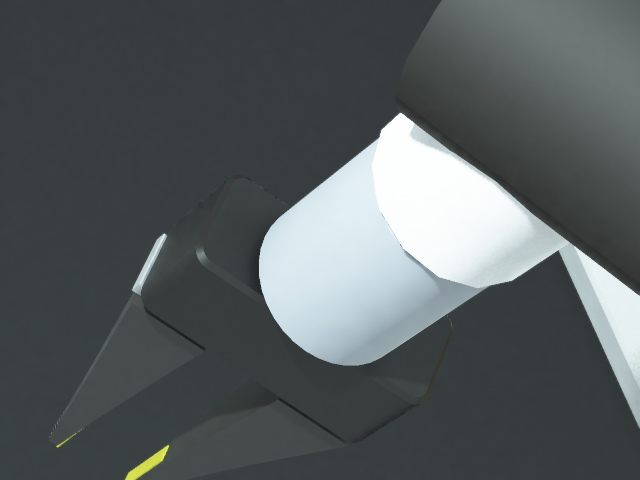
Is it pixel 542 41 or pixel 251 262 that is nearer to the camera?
pixel 542 41

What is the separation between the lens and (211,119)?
2.02 m

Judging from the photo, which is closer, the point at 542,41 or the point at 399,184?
the point at 542,41

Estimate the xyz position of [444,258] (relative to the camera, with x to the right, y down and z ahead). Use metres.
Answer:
(0.034, 0.005, 0.692)

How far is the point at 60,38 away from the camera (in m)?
2.04

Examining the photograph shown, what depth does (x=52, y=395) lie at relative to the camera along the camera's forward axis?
1934mm

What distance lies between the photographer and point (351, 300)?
727 mm

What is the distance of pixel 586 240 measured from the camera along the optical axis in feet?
2.11

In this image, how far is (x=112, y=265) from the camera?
1.97 meters

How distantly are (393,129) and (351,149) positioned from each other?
4.320 feet

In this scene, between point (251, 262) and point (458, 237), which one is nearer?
point (458, 237)

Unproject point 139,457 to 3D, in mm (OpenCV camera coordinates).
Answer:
(-137, 165, 1918)

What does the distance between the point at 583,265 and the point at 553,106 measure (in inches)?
17.41

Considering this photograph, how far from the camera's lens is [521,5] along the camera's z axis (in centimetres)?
62.9

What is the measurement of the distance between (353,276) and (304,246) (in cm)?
2.2

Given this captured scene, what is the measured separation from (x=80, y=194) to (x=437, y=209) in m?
1.33

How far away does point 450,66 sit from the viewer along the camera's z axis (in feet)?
2.09

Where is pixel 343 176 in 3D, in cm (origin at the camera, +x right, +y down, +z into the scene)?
(0.7, -1.8, 72.5)

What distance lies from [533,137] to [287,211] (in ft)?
0.48

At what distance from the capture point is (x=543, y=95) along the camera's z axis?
2.060ft

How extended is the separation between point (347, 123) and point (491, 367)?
0.23 meters

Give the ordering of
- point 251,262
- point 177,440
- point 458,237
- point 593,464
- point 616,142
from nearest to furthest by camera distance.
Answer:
point 616,142 < point 458,237 < point 251,262 < point 177,440 < point 593,464

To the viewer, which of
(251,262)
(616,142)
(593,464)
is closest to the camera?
(616,142)
